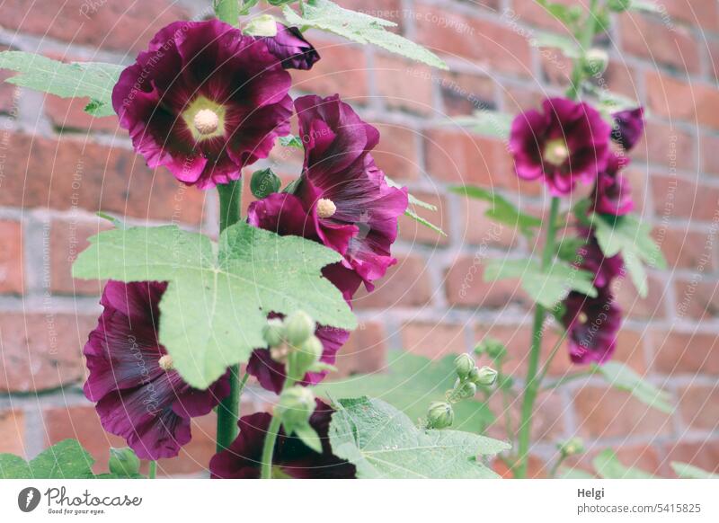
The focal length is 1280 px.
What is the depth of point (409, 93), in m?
1.501
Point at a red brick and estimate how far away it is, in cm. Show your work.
Pixel: (616, 414)
Opposite edges: (574, 405), (670, 426)
Size in the image = sqrt((670 - 574)^2 + (426 - 405)^2) = 98 px
Physical size ≈ 13.0 cm
Distance = focal length * physical size / size in the image = 1280 * 13.0 / 98 = 169.8 cm
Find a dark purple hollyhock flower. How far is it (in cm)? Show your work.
Pixel: (347, 187)
Opposite edges: (318, 97), (377, 279)
Size in the image = sqrt((377 - 318)^2 + (279 - 97)^2) = 191 px
Physical size ≈ 11.2 cm
Distance = focal length * physical size / size in the image = 1280 * 11.2 / 191 = 75.1 cm
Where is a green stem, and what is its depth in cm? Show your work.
Pixel: (536, 353)
Opposite edges: (519, 477), (554, 197)
Size in the image = sqrt((554 - 519)^2 + (477 - 197)^2) = 282 px
Physical size ≈ 25.7 cm
Distance = focal length * physical size / size in the image = 1280 * 25.7 / 282 = 116.7 cm
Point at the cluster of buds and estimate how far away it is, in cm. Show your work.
Pixel: (459, 391)
Opposite edges: (429, 428), (483, 367)
Size in the image = sqrt((483 - 429)^2 + (428 - 367)^2) = 81 px
Physical size ≈ 5.0 cm
Distance = focal length * physical size / size in the image = 1280 * 5.0 / 81 = 79.0 cm
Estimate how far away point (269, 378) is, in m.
0.697
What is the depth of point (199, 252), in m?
0.683
